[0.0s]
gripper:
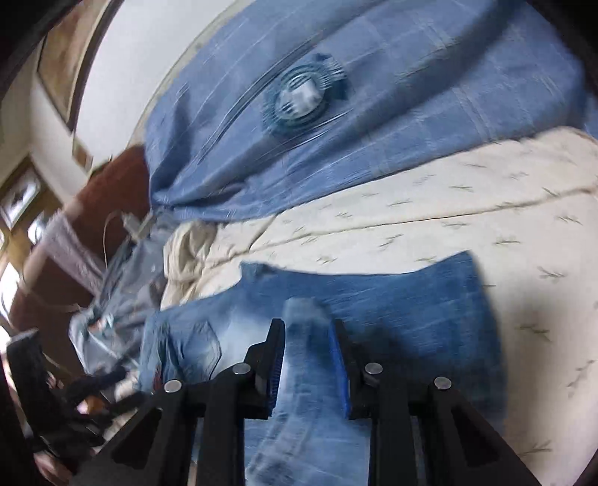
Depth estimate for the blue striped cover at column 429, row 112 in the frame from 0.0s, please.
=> 0.215 m
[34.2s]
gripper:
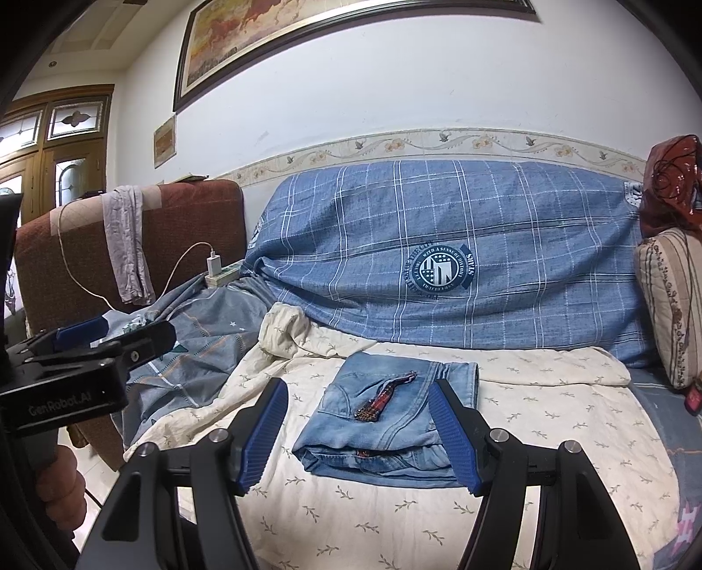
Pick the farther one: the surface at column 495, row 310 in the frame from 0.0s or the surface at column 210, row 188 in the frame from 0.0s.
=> The surface at column 210, row 188 in the frame from 0.0s
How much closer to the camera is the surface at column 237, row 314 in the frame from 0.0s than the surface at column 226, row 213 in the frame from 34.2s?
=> 0.750 m
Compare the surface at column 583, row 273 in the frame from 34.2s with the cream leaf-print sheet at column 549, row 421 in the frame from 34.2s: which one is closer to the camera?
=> The cream leaf-print sheet at column 549, row 421 in the frame from 34.2s
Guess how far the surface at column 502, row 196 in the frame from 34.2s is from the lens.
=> 0.510 m
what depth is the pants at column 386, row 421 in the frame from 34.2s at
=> 0.295 m
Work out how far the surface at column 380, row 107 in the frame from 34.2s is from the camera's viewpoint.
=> 0.753 m
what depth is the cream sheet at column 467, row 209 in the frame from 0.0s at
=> 0.169 m
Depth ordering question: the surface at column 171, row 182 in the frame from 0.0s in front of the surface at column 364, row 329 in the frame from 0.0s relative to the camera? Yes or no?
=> No
